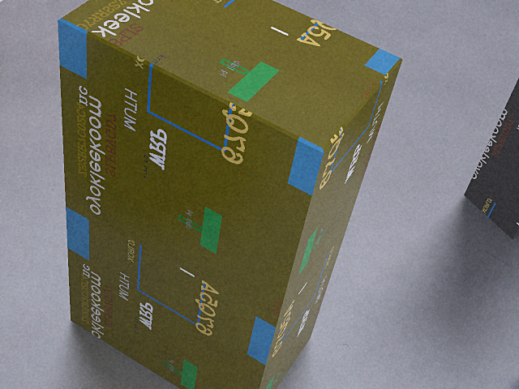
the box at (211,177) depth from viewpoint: 26.0cm
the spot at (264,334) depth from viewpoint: 29.6cm
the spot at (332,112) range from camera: 24.0cm
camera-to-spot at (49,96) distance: 47.6cm
